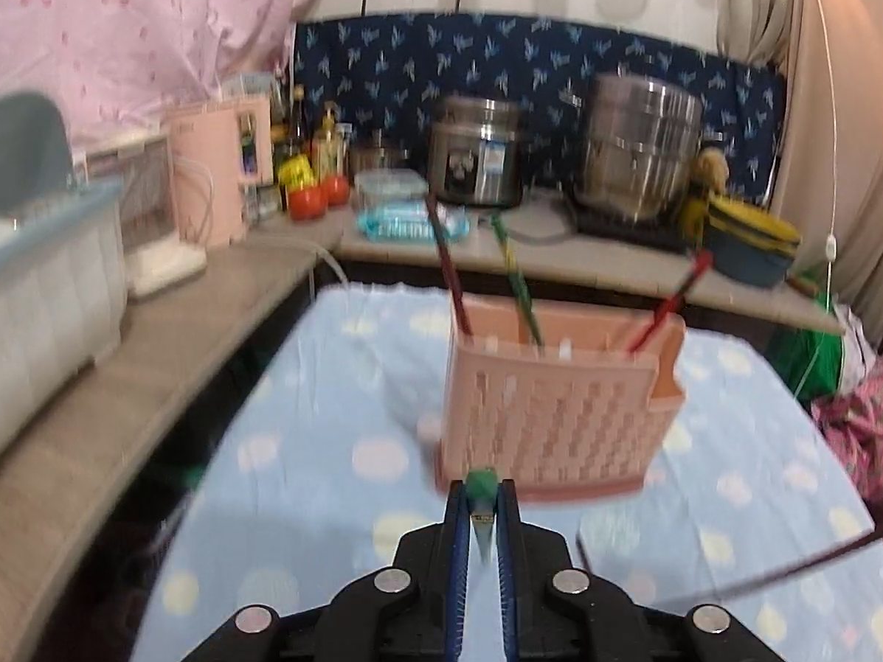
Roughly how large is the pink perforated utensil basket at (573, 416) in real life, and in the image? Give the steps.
Physical span ≈ 15.8 cm
Edges: (554, 499), (575, 304)
Span in pixels = sqrt((575 - 554)^2 + (499 - 304)^2) = 196 px
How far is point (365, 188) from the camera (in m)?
0.87
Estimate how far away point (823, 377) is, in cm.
89.2
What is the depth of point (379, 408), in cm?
42.8
